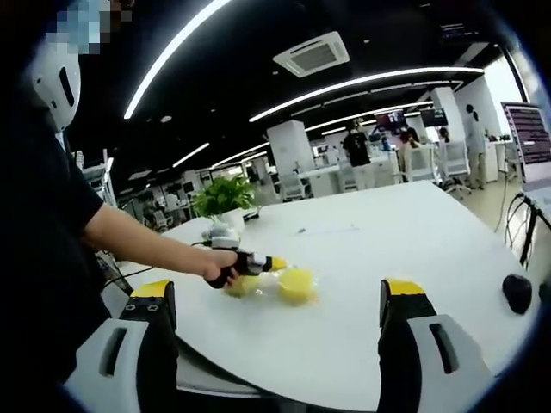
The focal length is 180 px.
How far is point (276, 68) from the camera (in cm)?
245.6
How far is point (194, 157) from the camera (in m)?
5.488
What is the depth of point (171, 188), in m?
5.199
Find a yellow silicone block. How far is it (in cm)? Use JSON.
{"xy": [295, 281], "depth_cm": 36.0}
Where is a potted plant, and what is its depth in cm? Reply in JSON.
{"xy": [220, 201], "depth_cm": 92.0}
